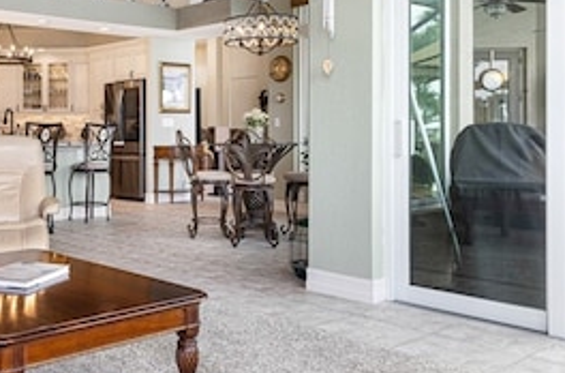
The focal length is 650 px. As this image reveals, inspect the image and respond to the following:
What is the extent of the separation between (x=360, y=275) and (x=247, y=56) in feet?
22.5

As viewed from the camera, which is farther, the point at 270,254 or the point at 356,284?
the point at 270,254

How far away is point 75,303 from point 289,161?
23.1 ft

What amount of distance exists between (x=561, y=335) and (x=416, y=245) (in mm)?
906

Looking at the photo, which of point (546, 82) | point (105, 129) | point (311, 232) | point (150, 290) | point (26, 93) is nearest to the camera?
point (150, 290)

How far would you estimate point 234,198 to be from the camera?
6368mm

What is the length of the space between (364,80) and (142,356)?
224 cm

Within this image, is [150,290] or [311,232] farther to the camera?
[311,232]

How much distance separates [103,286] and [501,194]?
8.03ft

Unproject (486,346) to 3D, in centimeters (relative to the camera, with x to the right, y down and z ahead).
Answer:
(95, 77, 359)

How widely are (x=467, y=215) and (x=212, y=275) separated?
1.78m

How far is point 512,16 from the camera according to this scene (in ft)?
12.9

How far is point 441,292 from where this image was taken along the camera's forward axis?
4221 millimetres

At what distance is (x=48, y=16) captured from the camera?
770 cm

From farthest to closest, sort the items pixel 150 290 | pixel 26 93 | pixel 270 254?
pixel 26 93, pixel 270 254, pixel 150 290

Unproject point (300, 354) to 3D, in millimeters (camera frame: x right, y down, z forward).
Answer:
(58, 788, 3245)

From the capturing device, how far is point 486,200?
412 cm

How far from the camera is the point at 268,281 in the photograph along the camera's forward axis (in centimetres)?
478

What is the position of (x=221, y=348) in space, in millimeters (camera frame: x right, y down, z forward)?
(-313, 782, 3245)

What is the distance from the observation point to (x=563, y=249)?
3.75m

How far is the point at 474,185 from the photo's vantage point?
4.16 m

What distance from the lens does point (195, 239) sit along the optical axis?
6.53 meters

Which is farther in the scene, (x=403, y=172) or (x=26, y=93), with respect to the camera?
(x=26, y=93)
